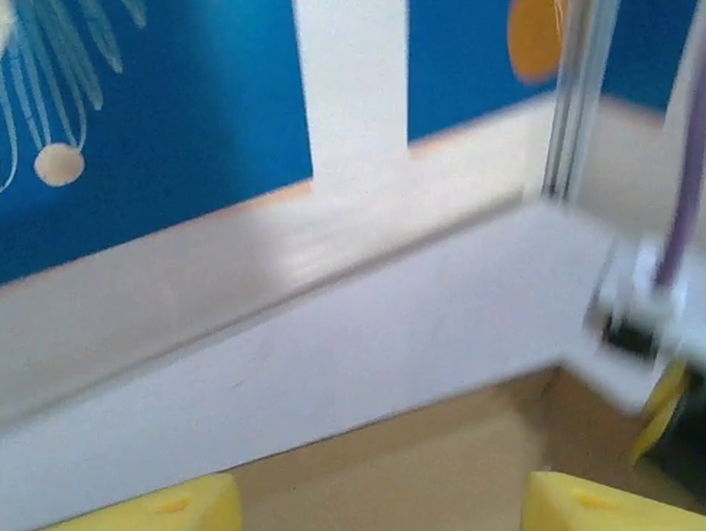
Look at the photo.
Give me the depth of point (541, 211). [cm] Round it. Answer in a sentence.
In camera coordinates, point (541, 211) has a depth of 78 cm.
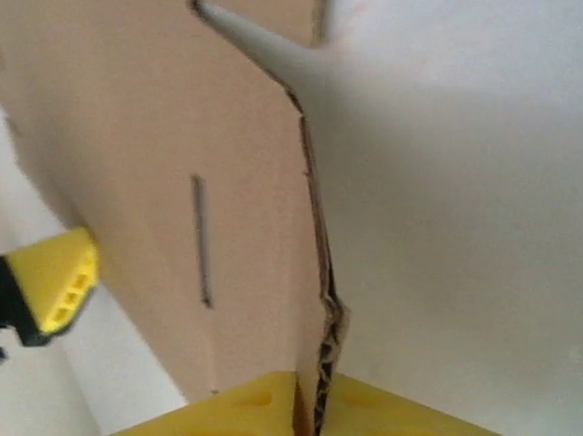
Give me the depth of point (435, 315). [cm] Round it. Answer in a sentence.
In camera coordinates, point (435, 315) has a depth of 10 cm.
